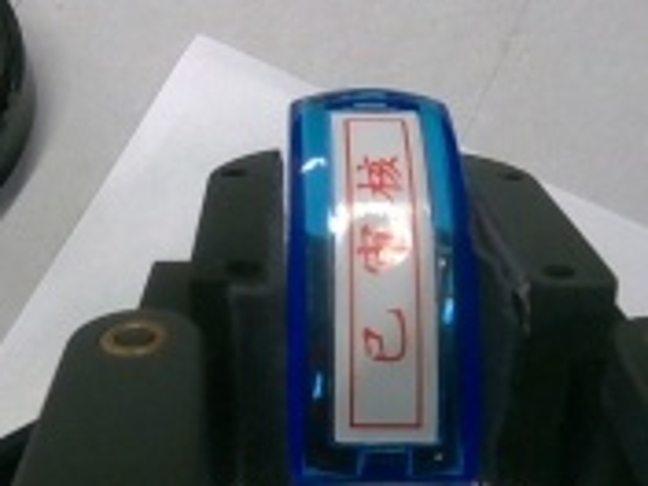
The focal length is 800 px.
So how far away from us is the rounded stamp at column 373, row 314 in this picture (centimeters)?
approximately 9.2 cm
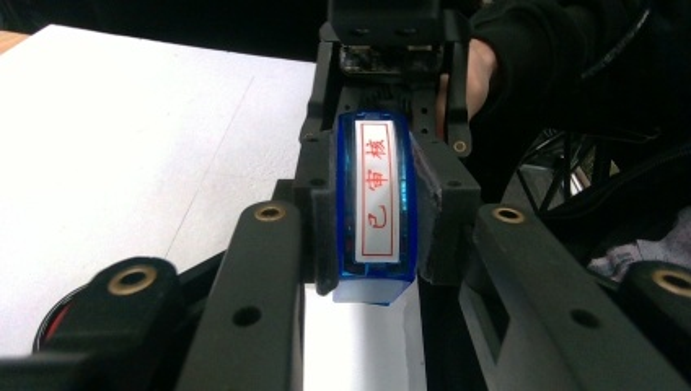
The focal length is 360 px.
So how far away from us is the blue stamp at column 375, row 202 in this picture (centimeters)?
approximately 10.6 cm
